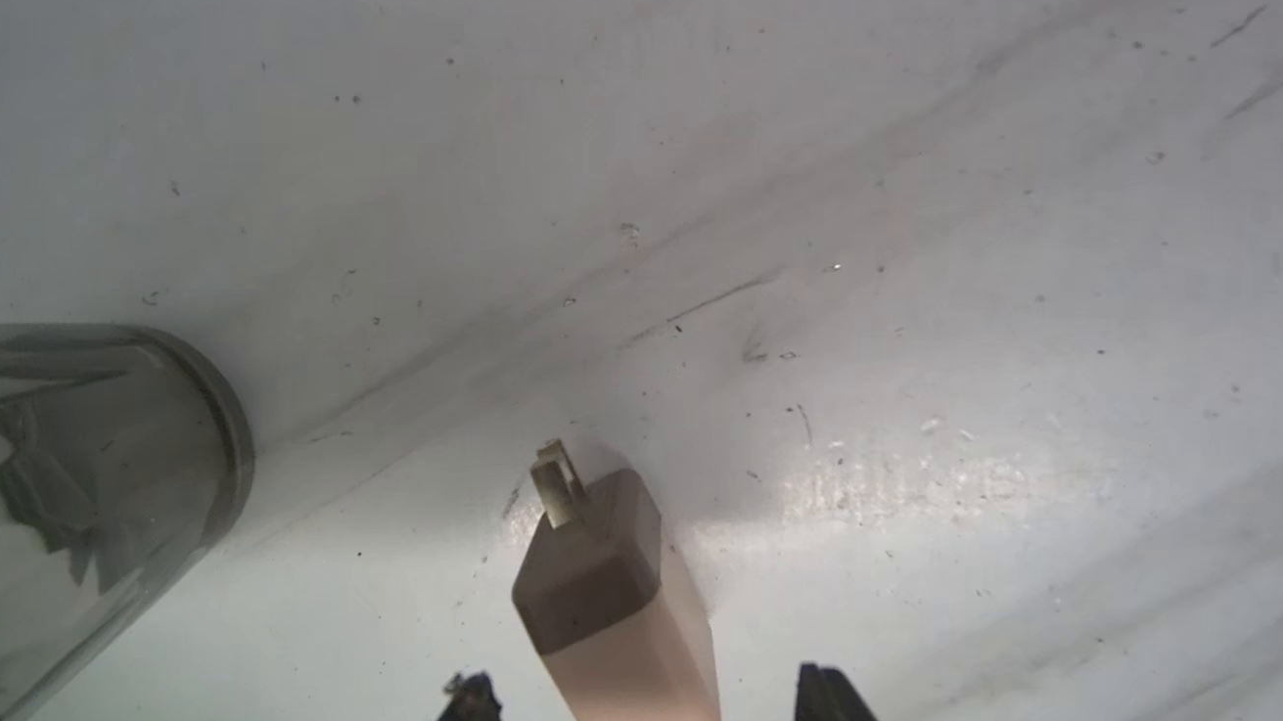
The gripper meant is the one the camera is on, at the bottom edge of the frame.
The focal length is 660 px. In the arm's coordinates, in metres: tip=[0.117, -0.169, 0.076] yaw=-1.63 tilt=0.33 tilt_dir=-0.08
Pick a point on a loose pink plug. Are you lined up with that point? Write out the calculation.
Loose pink plug: pixel (621, 632)
Spot straight below the gripper: (632, 586)
Gap right in the image ≈ -0.003 m
Gap up in the image ≈ -0.008 m
Image right, in the arm's axes = (cos(yaw), sin(yaw)) = (cos(-1.63), sin(-1.63)) = (-0.059, -0.998)
Image up, in the arm's axes = (-sin(yaw), cos(yaw)) = (0.998, -0.059)
Move = gap right × image right + gap up × image up = -0.003 × (-0.059, -0.998) + (-0.008) × (0.998, -0.059) = (-0.008, 0.003) m
New position = tip + move = (0.117, -0.169) + (-0.008, 0.003) = (0.109, -0.166) m
Distance to move = √((-0.008)² + 0.003²) = 0.009 m
Lined up (within 0.02 m)? 0.009 < 0.02, so yes
